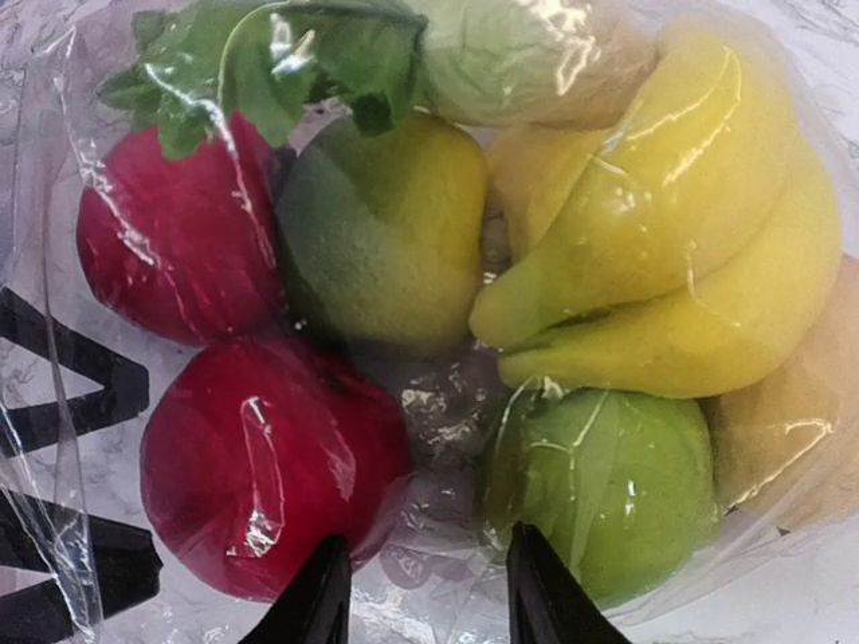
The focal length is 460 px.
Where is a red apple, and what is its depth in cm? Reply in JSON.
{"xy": [275, 452], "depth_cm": 8.7}
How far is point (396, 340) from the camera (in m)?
0.113
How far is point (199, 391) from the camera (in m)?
0.095
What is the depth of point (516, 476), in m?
0.096
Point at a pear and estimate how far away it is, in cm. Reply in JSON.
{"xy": [380, 213], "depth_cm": 10.3}
